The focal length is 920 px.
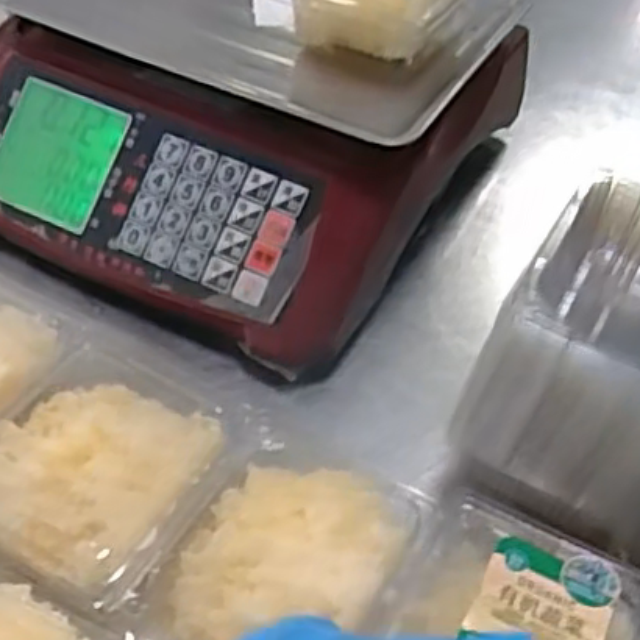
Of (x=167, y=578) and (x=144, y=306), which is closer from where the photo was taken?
(x=167, y=578)

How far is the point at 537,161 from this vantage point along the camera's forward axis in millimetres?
766

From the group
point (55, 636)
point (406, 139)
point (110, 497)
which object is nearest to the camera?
point (55, 636)

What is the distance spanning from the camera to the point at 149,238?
59.2 cm

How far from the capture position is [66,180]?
611 mm

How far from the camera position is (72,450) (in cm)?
46.1

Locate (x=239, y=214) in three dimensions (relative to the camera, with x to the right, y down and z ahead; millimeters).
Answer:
(-49, -65, 577)

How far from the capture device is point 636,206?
488 mm

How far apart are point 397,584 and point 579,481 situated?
0.352 ft

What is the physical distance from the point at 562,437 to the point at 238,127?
0.927 feet

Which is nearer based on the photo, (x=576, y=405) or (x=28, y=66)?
(x=576, y=405)

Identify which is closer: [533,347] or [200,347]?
[533,347]

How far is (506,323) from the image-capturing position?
0.418 m

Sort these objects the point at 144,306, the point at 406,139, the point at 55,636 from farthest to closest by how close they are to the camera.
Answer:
the point at 144,306, the point at 406,139, the point at 55,636

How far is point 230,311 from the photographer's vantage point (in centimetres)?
57.0

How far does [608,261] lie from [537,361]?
0.373 ft

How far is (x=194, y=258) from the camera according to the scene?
583 mm

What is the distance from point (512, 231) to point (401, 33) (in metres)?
0.188

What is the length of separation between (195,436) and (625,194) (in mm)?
260

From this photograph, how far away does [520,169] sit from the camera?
2.472ft

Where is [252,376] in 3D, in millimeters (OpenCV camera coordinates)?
(-42, 36, 575)

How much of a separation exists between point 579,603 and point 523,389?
102 millimetres

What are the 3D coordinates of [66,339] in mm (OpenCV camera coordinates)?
(-142, 11, 526)
